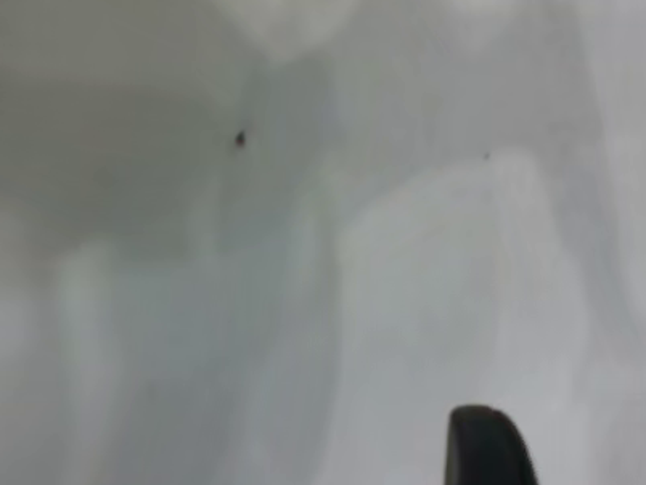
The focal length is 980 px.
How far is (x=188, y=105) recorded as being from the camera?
304 mm

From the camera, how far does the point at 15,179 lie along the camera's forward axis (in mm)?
258

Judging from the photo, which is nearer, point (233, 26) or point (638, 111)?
point (233, 26)

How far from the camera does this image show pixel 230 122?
0.317m

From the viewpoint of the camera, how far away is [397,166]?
1.262ft

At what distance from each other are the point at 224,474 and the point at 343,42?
16.0 cm

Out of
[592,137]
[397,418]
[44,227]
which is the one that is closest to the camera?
[44,227]

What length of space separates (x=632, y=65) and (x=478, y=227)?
0.601 feet

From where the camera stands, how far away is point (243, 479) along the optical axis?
31.5 cm

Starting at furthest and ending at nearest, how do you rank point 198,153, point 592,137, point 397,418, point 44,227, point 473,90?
point 592,137, point 473,90, point 397,418, point 198,153, point 44,227

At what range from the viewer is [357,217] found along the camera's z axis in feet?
1.196

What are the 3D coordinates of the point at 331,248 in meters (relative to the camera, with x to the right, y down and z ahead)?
(0.003, 0.002, 0.353)

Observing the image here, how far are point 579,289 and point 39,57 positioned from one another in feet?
1.037

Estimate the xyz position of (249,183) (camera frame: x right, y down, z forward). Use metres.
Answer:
(-0.024, -0.019, 0.323)

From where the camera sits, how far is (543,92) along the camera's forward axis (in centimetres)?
47.3

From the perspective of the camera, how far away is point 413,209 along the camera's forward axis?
0.391 meters

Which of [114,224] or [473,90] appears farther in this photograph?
[473,90]

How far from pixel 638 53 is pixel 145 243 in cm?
36.4

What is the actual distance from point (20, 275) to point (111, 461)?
6.0cm

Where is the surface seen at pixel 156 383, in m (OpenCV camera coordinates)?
(-0.049, 0.042, 0.290)

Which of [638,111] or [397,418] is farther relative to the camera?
[638,111]

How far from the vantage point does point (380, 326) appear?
0.372m

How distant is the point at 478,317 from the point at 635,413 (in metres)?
0.166
